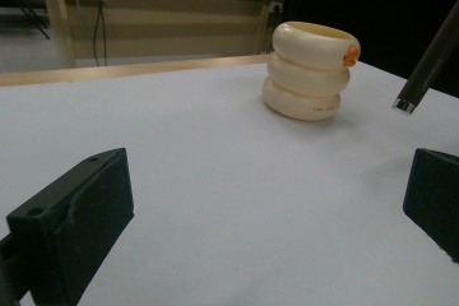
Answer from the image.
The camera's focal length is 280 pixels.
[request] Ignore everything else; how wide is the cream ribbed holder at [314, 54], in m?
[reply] 0.096 m.
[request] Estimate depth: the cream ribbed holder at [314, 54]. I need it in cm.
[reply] 29.5 cm.
